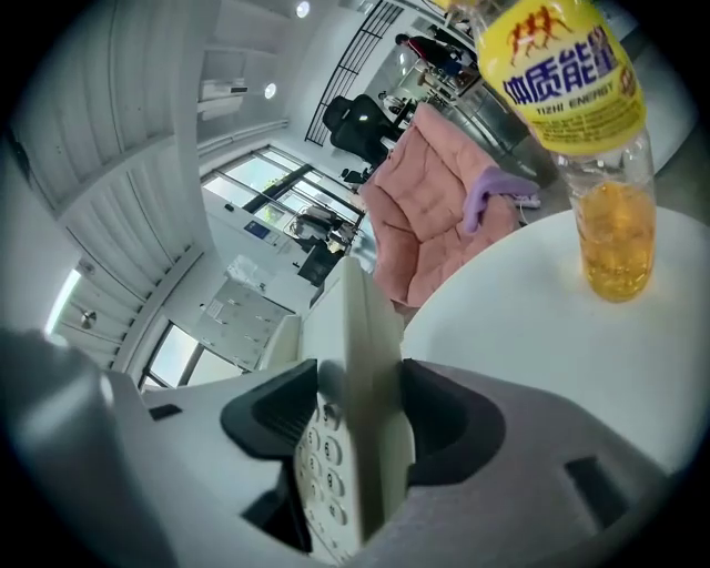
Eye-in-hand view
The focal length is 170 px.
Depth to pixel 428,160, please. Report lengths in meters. 0.664
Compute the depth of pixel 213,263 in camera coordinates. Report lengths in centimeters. 230.1
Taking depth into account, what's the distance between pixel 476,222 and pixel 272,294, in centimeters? 236.5
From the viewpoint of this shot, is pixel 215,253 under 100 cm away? no
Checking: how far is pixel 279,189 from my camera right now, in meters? 4.087
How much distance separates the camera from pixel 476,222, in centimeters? 38.0
